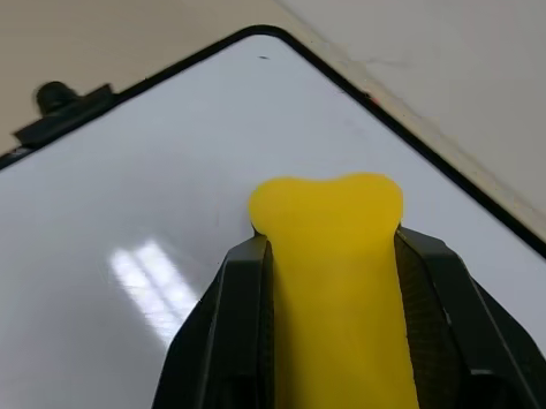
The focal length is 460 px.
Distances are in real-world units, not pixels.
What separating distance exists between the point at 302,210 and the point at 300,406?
41 millimetres

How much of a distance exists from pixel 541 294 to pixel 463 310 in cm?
5.9

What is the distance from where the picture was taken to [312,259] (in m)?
0.10

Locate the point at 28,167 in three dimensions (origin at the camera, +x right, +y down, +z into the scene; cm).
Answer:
(-7.2, -1.1, 13.4)

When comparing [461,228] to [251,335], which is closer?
[251,335]

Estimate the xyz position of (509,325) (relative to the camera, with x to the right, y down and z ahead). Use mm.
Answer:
(36, 18, 67)

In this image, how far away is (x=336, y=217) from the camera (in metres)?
0.10

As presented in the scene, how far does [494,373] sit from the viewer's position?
60 mm

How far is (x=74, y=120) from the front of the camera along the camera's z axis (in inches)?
5.42

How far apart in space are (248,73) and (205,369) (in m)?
0.10

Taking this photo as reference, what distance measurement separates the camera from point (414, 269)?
0.269ft

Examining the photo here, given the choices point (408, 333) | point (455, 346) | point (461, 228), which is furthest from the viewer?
point (461, 228)

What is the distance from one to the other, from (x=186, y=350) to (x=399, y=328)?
0.04 m

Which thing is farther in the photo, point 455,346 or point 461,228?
point 461,228

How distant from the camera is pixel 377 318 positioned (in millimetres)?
91

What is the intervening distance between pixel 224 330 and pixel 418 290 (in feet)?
0.12

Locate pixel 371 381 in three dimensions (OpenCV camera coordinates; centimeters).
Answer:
(1.9, 3.4, 8.6)

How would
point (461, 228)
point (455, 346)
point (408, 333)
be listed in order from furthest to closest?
point (461, 228), point (408, 333), point (455, 346)

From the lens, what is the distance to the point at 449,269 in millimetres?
75

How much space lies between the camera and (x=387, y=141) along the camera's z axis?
13.4 cm

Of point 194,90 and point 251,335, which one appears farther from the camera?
point 194,90

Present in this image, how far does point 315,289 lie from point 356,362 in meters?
0.02

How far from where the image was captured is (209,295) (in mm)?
77
